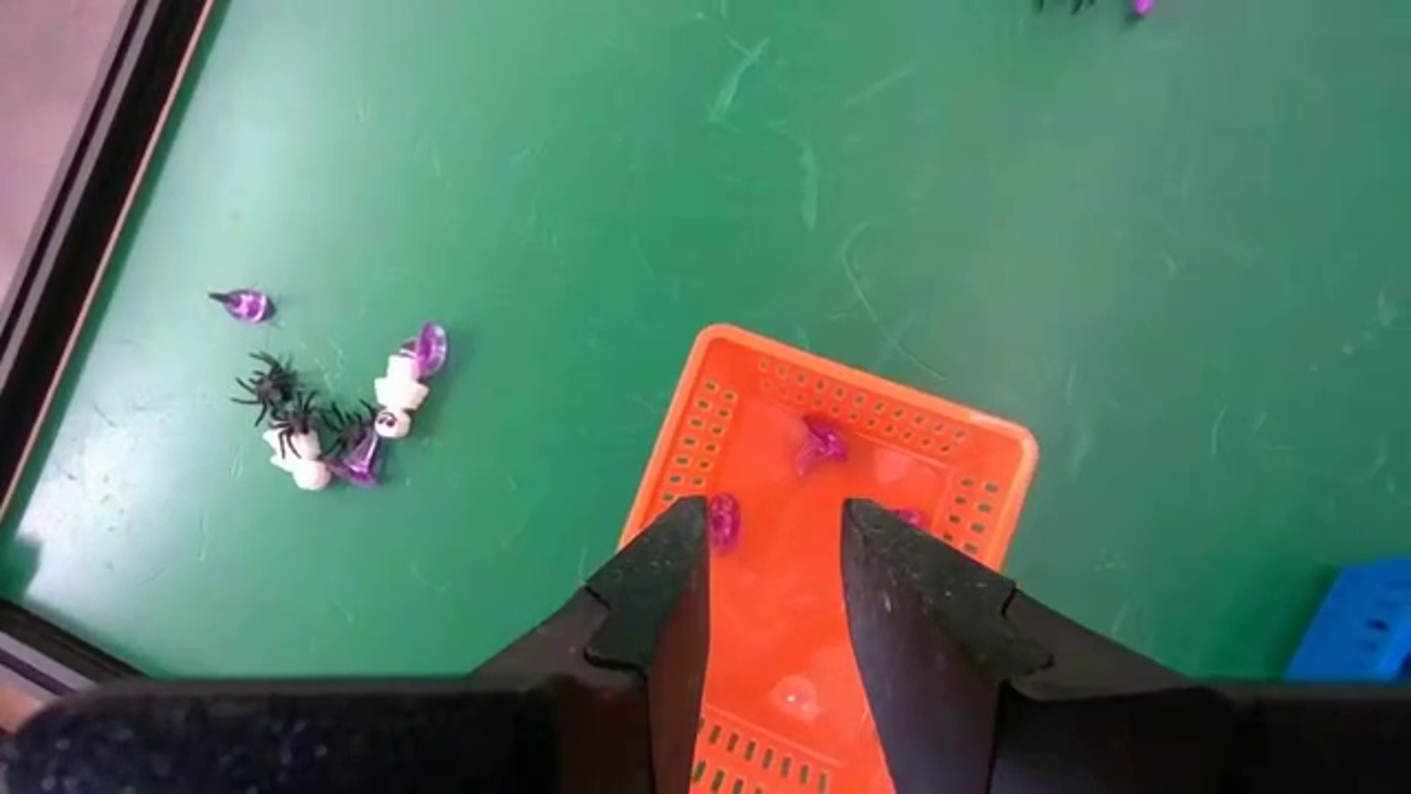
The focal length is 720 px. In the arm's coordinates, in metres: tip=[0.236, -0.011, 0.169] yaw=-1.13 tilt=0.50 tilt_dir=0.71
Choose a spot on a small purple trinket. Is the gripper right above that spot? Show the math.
Small purple trinket: pixel (728, 503)
Spot straight below the gripper: (804, 508)
Error right in the picture ≈ -0.030 m
Error up in the picture ≈ 0.002 m
Picture right, in the arm's axes = (cos(yaw), sin(yaw)) = (cos(-1.13), sin(-1.13)) = (0.427, -0.904)
Picture up, in the arm's axes = (-sin(yaw), cos(yaw)) = (0.904, 0.427)
Move = error right × picture right + error up × picture up = -0.030 × (0.427, -0.904) + 0.002 × (0.904, 0.427) = (-0.011, 0.028) m
Goal = tip + move = (0.236, -0.011) + (-0.011, 0.028) = (0.225, 0.017) m
Distance to move = √((-0.011)² + 0.028²) = 0.030 m
Lined up (within 0.02 m)? 0.030 ≥ 0.02, so no
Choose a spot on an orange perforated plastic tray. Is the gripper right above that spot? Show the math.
Orange perforated plastic tray: pixel (942, 459)
Spot straight below the gripper: (804, 508)
Error right in the picture ≈ 0.051 m
Error up in the picture ≈ 0.018 m
Picture right, in the arm's axes = (cos(yaw), sin(yaw)) = (cos(-1.13), sin(-1.13)) = (0.427, -0.904)
Picture up, in the arm's axes = (-sin(yaw), cos(yaw)) = (0.904, 0.427)
Move = error right × picture right + error up × picture up = 0.051 × (0.427, -0.904) + 0.018 × (0.904, 0.427) = (0.038, -0.038) m
Goal = tip + move = (0.236, -0.011) + (0.038, -0.038) = (0.274, -0.049) m
Distance to move = √(0.038² + (-0.038)²) = 0.054 m
Lined up (within 0.02 m)? 0.054 ≥ 0.02, so no
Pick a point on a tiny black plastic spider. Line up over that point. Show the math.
Tiny black plastic spider: pixel (272, 384)
Spot straight below the gripper: (804, 508)
Error right in the picture ≈ -0.243 m
Error up in the picture ≈ 0.056 m
Picture right, in the arm's axes = (cos(yaw), sin(yaw)) = (cos(-1.13), sin(-1.13)) = (0.427, -0.904)
Picture up, in the arm's axes = (-sin(yaw), cos(yaw)) = (0.904, 0.427)
Move = error right × picture right + error up × picture up = -0.243 × (0.427, -0.904) + 0.056 × (0.904, 0.427) = (-0.053, 0.244) m
Goal = tip + move = (0.236, -0.011) + (-0.053, 0.244) = (0.183, 0.233) m
Distance to move = √((-0.053)² + 0.244²) = 0.250 m
Already lined up (within 0.02 m)? 0.250 ≥ 0.02, so no
